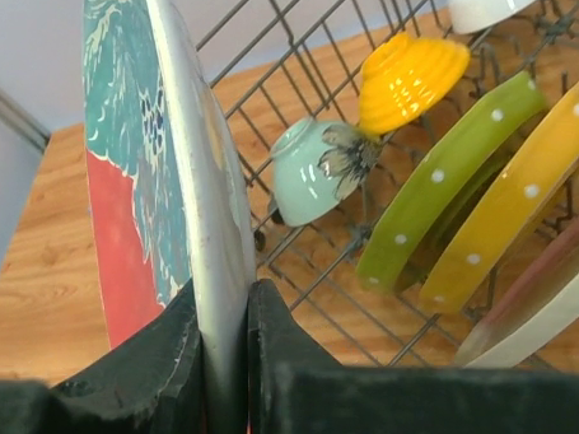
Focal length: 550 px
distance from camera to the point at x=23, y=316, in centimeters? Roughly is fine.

About 72 cm

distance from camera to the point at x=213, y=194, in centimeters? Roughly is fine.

About 10 cm

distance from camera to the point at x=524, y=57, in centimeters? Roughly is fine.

About 57 cm

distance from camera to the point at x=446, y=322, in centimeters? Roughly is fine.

About 48 cm

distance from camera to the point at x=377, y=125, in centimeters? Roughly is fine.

About 53 cm

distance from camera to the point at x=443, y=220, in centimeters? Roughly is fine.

About 34 cm

